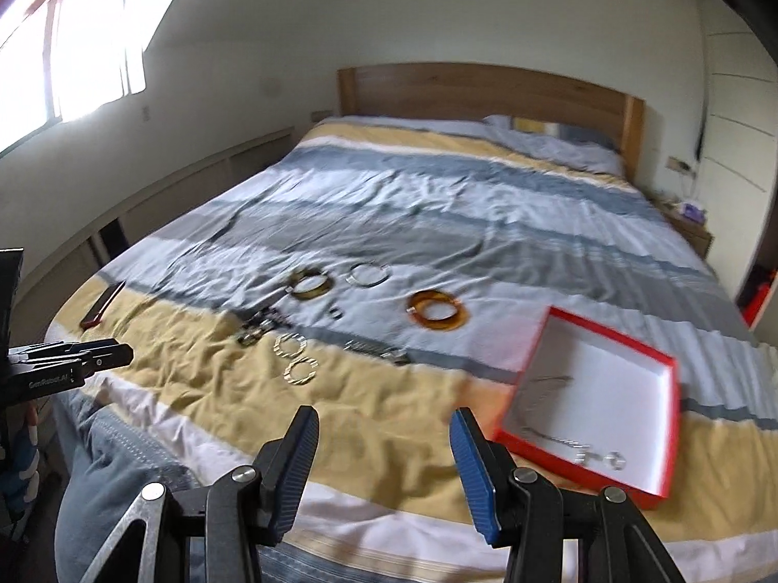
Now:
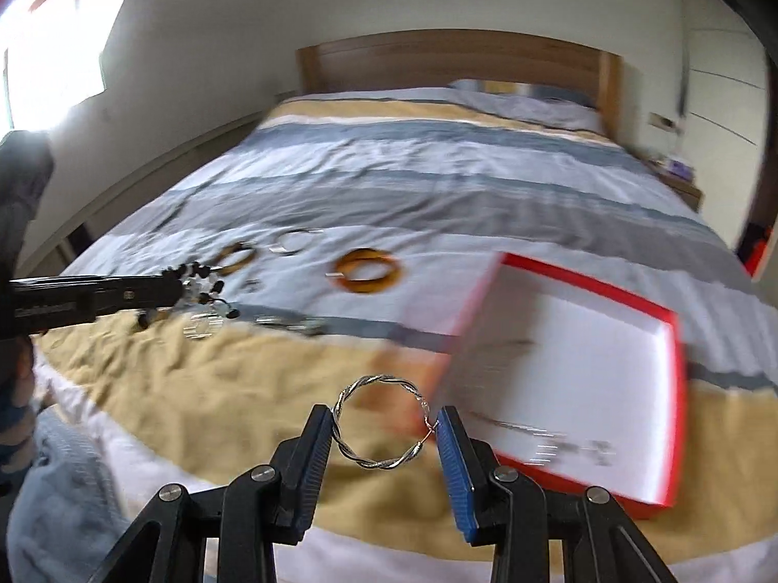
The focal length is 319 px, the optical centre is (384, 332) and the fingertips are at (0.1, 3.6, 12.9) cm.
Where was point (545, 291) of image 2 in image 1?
[579, 338]
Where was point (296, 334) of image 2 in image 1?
[385, 361]
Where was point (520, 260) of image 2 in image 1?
[560, 313]
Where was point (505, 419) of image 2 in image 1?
[550, 434]
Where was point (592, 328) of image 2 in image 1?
[613, 368]
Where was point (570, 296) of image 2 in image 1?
[597, 343]
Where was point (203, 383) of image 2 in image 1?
[303, 398]
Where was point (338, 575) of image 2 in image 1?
[440, 547]
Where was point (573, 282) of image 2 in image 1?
[600, 332]
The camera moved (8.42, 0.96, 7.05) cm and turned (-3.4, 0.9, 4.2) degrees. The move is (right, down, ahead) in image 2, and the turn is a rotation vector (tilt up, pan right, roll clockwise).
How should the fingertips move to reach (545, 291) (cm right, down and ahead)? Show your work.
Same point in image 1: (579, 338)
Lens distortion: too large to triangulate
Estimated depth ≈ 30.4 cm
Right of the camera ≈ 17.0 cm
Down from the camera ≈ -4.3 cm
From the fingertips = (right, down, depth) - fingertips = (17.0, -4.3, 30.4) - (0.1, 3.6, 12.9) = (16.9, -7.9, 17.5) cm
Would closing now pinch that exact spot? no
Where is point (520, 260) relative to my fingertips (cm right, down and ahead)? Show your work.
Same point in image 1: (560, 313)
Lens distortion: too large to triangulate
Estimated depth ≈ 29.9 cm
Right of the camera ≈ 13.9 cm
Down from the camera ≈ -7.3 cm
From the fingertips = (right, down, depth) - fingertips = (13.9, -7.3, 29.9) - (0.1, 3.6, 12.9) = (13.8, -10.9, 17.0) cm
Would closing now pinch that exact spot? no
